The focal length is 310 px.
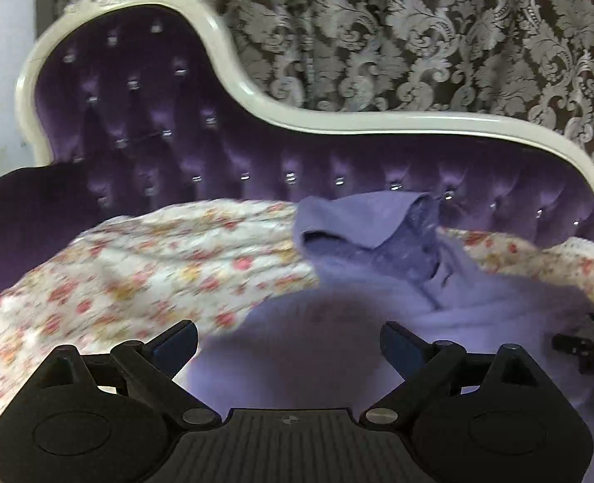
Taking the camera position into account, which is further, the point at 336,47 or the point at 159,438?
the point at 336,47

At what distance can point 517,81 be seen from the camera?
0.360 m

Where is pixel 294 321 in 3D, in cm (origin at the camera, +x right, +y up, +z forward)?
(-0.2, -6.5, 24.7)

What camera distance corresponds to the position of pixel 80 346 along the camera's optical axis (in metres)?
0.230

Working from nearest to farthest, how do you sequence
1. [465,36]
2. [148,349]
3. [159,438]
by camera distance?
[159,438] → [148,349] → [465,36]

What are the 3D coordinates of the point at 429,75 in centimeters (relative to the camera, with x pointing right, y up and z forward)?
(21.3, 26.6, 41.1)

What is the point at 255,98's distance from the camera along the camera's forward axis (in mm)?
523

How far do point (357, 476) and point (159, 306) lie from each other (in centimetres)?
32.2

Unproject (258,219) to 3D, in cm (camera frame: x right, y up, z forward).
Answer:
(-6.2, 3.5, 48.7)

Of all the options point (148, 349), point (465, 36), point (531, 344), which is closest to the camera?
point (148, 349)

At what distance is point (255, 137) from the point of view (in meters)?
0.534

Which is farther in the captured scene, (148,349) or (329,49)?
(329,49)

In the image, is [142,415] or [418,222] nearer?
[142,415]

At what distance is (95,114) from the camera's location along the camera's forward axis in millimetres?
470

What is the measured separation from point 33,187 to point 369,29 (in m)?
0.648

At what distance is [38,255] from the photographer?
391 mm

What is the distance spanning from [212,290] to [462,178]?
1.326ft

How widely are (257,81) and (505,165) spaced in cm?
45.8

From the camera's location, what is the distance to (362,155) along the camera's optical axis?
0.488 meters

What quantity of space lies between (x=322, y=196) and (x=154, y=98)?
0.367 m

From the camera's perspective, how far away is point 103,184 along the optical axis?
1.722 feet

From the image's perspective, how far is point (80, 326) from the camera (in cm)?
25.7

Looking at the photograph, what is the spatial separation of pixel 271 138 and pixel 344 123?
0.432 ft
